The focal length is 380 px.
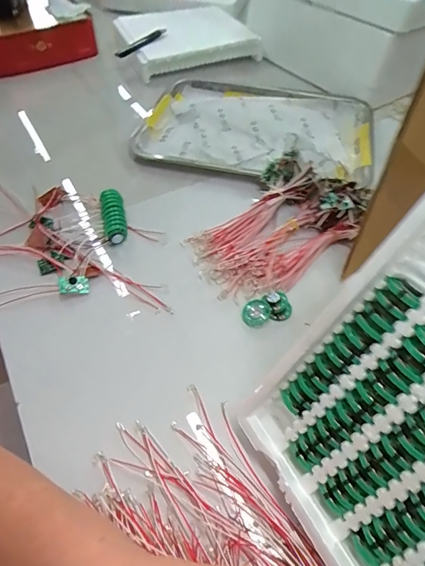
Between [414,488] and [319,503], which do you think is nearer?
[414,488]

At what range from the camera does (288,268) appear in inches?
16.93

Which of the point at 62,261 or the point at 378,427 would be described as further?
the point at 62,261

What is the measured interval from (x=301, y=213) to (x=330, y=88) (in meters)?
0.36

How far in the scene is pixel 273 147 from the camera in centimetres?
57.0

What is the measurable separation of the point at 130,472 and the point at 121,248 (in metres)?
0.26

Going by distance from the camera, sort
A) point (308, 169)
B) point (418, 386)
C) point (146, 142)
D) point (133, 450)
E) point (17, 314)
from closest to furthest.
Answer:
point (418, 386) → point (133, 450) → point (17, 314) → point (308, 169) → point (146, 142)

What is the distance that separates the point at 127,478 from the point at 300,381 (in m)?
0.16

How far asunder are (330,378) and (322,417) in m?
0.03

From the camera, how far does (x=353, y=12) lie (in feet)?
1.97

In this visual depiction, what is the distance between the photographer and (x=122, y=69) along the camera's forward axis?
717 mm

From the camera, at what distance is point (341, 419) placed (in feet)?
0.87

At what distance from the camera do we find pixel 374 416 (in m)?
0.25

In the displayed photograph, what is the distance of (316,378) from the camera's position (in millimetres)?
276

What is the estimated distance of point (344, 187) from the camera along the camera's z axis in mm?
461

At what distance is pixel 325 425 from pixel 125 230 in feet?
1.01

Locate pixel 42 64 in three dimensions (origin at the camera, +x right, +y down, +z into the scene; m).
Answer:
(-0.329, -0.421, 0.739)

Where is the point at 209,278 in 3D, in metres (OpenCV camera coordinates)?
(-0.003, -0.005, 0.428)

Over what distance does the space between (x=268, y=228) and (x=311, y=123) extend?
24.3 centimetres

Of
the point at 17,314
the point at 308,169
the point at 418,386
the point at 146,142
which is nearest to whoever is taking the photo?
the point at 418,386

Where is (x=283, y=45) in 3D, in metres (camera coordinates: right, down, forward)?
(0.134, -0.450, 0.725)

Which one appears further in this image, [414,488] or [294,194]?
[294,194]

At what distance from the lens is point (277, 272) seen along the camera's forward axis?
0.43m
